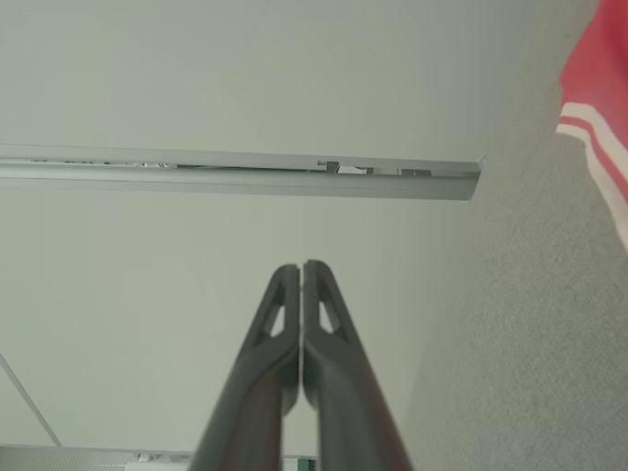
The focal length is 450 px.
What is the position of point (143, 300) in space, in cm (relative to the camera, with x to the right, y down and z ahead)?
(-34.6, 13.2, 90.5)

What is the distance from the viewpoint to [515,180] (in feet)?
1.107

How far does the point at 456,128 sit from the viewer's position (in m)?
0.684

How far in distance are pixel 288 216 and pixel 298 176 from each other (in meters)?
0.076

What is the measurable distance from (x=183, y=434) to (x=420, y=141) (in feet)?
3.314

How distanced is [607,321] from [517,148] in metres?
0.160

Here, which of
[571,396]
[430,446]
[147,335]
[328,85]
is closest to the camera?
[571,396]

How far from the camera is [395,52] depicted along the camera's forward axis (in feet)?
2.020

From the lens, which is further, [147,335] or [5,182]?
[147,335]

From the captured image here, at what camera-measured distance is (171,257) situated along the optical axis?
834 mm

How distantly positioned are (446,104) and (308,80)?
0.663 ft

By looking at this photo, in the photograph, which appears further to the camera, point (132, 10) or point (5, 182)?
point (5, 182)

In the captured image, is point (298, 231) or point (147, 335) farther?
point (147, 335)

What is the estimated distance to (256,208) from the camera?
30.26 inches

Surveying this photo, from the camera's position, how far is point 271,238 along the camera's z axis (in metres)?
0.805

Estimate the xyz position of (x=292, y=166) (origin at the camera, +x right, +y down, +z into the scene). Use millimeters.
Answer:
(-36, -111, 728)

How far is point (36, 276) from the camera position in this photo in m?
0.865

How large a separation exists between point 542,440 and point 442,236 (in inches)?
21.51

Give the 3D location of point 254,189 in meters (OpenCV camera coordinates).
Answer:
(-0.100, -0.077, 0.748)

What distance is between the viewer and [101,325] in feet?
3.128

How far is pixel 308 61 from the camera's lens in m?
0.624

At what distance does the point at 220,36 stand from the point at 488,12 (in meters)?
0.349

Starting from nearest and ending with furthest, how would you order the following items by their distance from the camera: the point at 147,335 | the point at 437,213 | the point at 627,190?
the point at 627,190
the point at 437,213
the point at 147,335
